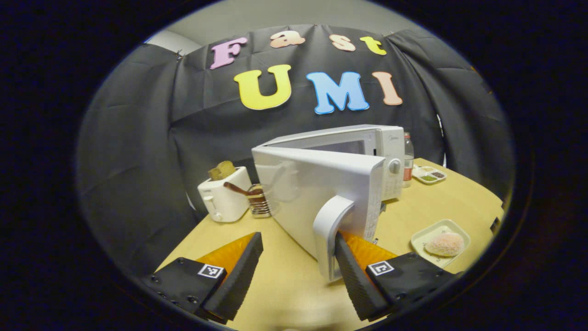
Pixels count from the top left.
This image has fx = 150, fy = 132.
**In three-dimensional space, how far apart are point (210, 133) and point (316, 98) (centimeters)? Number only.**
66.4

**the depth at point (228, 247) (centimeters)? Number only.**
10.0

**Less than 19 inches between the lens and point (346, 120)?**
no

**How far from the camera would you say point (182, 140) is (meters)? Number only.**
0.715

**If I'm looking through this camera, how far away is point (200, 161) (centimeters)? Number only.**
76.5

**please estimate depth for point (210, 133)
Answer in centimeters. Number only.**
74.2

